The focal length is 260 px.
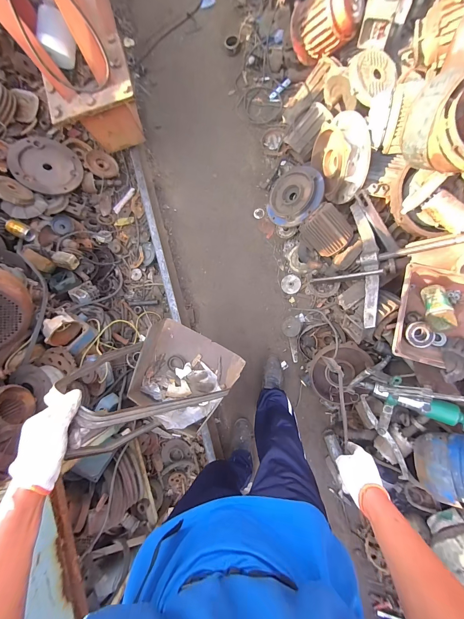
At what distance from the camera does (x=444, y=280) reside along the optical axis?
3.050ft

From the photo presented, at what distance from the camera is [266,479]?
0.63 metres

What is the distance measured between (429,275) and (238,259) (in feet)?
2.62

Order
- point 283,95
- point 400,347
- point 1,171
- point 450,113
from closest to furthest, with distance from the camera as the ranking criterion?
point 450,113
point 400,347
point 1,171
point 283,95

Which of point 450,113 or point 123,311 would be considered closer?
point 450,113

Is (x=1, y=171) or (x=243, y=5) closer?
(x=1, y=171)

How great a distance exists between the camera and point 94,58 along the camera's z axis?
0.90 meters

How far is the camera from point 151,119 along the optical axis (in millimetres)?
1426

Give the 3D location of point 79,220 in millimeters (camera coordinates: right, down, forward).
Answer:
(-769, -447, 1293)

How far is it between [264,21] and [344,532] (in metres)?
2.50

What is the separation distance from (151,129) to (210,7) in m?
0.76

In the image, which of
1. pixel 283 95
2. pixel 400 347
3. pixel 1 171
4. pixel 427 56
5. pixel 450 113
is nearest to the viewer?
pixel 450 113

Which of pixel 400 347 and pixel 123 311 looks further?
pixel 123 311

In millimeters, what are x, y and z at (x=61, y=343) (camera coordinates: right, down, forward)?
(-722, 143, 1092)

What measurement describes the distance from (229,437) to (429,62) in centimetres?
171.5

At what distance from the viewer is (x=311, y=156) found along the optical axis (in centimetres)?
117.1

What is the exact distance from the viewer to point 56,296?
1224mm

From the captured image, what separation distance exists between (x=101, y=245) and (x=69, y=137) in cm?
58.5

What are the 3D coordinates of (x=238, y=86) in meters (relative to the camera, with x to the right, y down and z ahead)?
(0.035, -1.202, 1.389)

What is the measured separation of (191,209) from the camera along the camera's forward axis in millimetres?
1379

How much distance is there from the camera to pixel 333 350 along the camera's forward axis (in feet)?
3.47

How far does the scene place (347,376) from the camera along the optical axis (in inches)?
42.80

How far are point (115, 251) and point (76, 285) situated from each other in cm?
26.1
